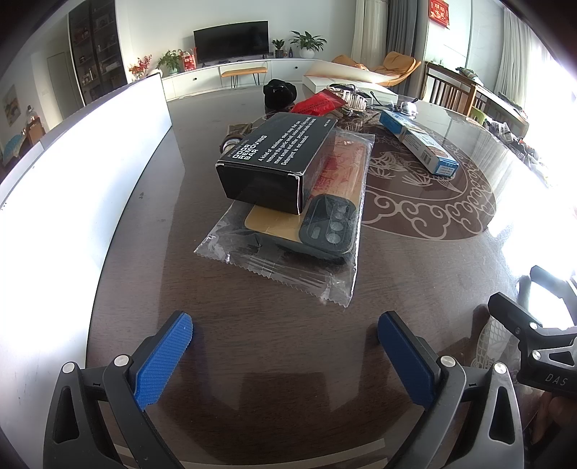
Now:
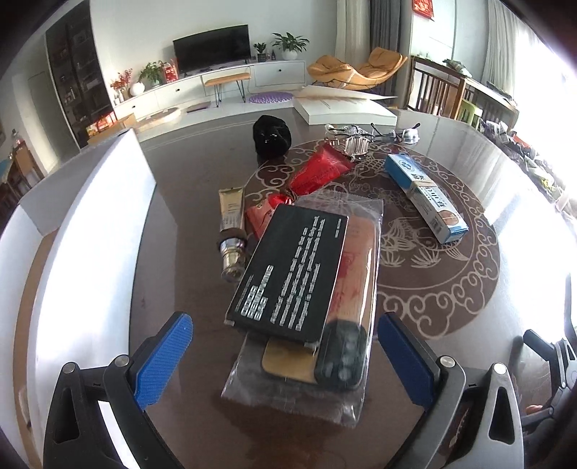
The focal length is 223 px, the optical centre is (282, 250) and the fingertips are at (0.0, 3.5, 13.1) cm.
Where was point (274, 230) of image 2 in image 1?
[271, 122]
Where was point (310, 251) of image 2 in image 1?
[301, 130]
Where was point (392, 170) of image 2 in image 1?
[387, 122]
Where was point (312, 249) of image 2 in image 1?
[302, 129]
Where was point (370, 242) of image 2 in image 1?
[360, 152]
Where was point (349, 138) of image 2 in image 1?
[347, 91]
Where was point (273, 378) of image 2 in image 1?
[252, 233]
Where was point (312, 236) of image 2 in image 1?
[304, 124]
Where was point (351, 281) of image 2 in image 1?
[340, 172]
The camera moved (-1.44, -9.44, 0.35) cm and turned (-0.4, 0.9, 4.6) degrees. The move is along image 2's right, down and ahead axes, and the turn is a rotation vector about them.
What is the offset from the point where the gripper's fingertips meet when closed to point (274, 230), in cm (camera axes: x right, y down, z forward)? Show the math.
In image 1: (271, 122)
Lens distortion: too large to triangulate
Depth: about 16.2 cm
Right of the camera = (x - centre x) * depth / focal length = (274 - 282) * 16.2 / 223 = -0.6 cm
Down from the camera = (y - centre y) * depth / focal length = (230 - 250) * 16.2 / 223 = -1.5 cm
From the fingertips = (right, down, depth) - fingertips = (-0.6, -1.5, 16.2) - (0.0, 3.5, 13.1) = (-0.6, -5.0, 3.1) cm
If I closed now, would that point be between the fingertips? no
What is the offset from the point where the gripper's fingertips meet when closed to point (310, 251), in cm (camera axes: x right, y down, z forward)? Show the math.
In image 1: (301, 130)
Lens distortion: too large to triangulate
Depth: about 14.9 cm
Right of the camera = (x - centre x) * depth / focal length = (310 - 282) * 14.9 / 223 = 1.9 cm
Down from the camera = (y - centre y) * depth / focal length = (251 - 250) * 14.9 / 223 = 0.1 cm
From the fingertips = (right, down, depth) - fingertips = (1.9, 0.1, 14.9) - (0.0, 3.5, 13.1) = (1.9, -3.4, 1.8) cm
If I closed now, would that point be between the fingertips? no
